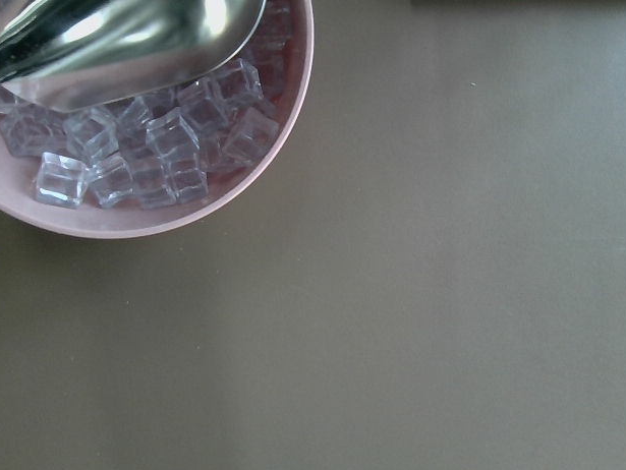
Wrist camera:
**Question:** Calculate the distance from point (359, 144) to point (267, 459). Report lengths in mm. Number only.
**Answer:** 233

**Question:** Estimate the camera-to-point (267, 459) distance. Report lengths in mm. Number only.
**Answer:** 336

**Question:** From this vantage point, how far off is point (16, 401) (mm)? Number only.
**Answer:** 325

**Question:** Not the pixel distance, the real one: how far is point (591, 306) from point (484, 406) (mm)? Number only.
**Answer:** 108

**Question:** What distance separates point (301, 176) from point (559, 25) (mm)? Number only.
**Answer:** 214

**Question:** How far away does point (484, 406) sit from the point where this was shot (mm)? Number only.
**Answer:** 342

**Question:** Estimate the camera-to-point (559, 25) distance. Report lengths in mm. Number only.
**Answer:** 335

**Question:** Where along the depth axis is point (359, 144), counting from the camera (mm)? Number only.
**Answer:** 331

